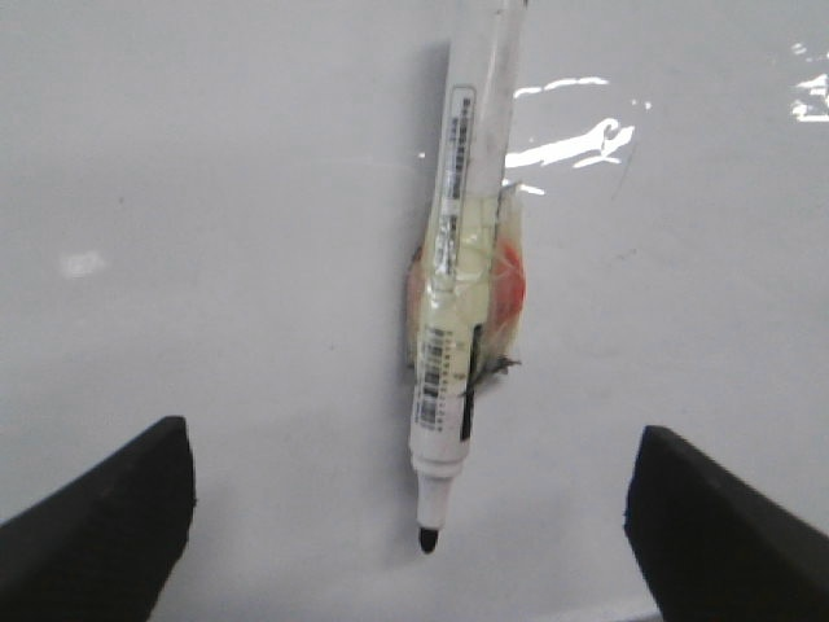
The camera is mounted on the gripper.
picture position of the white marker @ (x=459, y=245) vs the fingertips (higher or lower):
Higher.
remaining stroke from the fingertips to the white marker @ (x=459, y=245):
3.8 centimetres.
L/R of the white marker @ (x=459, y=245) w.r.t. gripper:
Right.
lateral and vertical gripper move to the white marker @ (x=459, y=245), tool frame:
Right by 1.1 centimetres, up by 3.1 centimetres.
